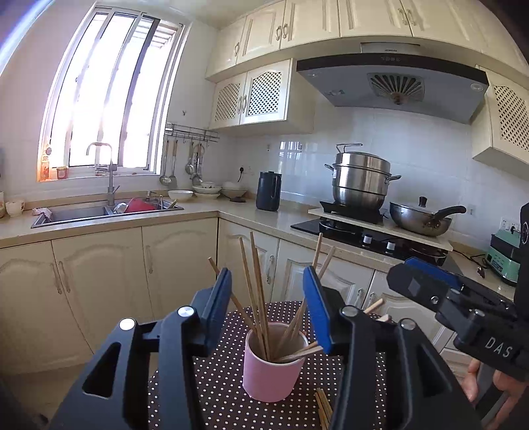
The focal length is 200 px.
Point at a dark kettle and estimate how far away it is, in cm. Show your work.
Position in the image: (268, 191)
Edge pixels: (257, 189), (280, 192)
Size in pixels = √((280 − 257)² + (192 − 189)²) = 23 px
Physical size ≈ 13.8 cm
Distance from the camera = focal length × physical size / size in pixels = 200 × 13.8 / 23 = 120.0 cm
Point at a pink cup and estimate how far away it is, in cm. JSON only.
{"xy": [271, 373], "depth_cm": 19.2}
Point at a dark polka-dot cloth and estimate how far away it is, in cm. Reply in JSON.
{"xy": [215, 390], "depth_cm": 22.1}
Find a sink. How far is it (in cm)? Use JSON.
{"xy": [99, 211], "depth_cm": 84.0}
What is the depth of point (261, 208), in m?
1.205
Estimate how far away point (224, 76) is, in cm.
126.8
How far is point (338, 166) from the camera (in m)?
0.856
